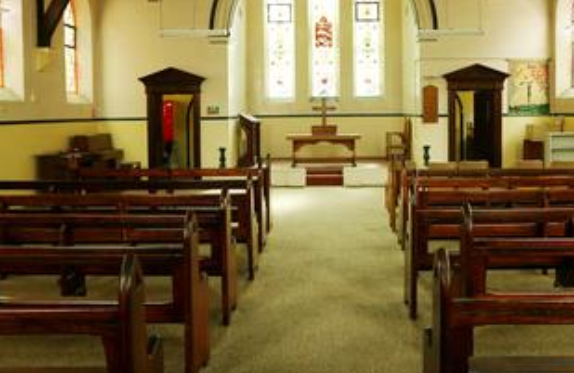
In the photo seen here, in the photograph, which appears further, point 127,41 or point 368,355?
point 127,41

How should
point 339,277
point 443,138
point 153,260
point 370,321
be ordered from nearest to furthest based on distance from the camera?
point 153,260
point 370,321
point 339,277
point 443,138

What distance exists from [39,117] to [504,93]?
7.97 m

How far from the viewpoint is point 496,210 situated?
434 centimetres

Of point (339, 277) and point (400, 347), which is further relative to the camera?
point (339, 277)

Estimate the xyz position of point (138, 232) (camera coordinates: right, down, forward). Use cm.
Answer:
(-100, 30, 447)

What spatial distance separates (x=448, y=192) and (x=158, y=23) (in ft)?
28.1

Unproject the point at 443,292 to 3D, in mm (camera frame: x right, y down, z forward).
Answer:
(532, 355, 2204)

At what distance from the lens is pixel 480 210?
14.6 feet

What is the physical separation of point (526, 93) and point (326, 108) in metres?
4.66

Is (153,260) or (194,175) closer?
(153,260)

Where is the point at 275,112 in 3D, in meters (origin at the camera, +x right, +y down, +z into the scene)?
(-0.25, -1.80, 15.39)

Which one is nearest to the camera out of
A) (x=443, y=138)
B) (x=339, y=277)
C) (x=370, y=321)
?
(x=370, y=321)

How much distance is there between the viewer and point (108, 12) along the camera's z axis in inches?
481

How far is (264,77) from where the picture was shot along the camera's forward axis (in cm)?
1530

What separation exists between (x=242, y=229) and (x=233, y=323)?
1.38 metres

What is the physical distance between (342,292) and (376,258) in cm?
110

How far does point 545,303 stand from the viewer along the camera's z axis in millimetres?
2257

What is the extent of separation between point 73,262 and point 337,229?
186 inches

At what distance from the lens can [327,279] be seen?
5.40m

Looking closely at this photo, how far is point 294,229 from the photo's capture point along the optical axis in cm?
762

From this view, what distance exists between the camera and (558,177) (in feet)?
19.7

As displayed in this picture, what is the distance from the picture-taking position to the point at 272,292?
16.7 feet
